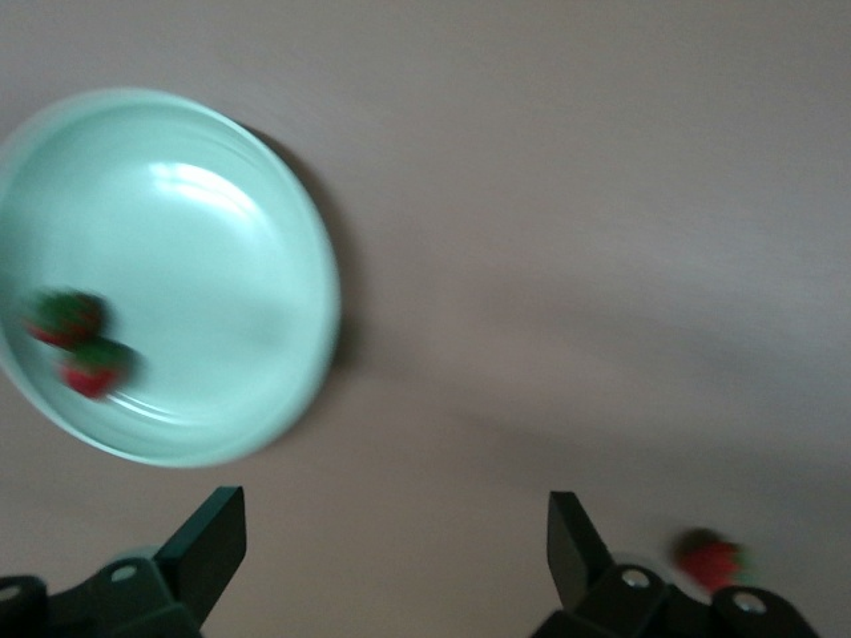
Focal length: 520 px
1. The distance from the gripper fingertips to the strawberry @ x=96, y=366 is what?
approx. 21.6 cm
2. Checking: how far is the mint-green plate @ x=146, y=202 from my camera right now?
approx. 28.6 cm
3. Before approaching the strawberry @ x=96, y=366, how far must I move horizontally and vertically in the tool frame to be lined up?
left 17.6 cm, up 2.8 cm
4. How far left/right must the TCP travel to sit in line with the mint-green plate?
left 14.8 cm
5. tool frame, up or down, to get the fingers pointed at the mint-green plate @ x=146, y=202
up
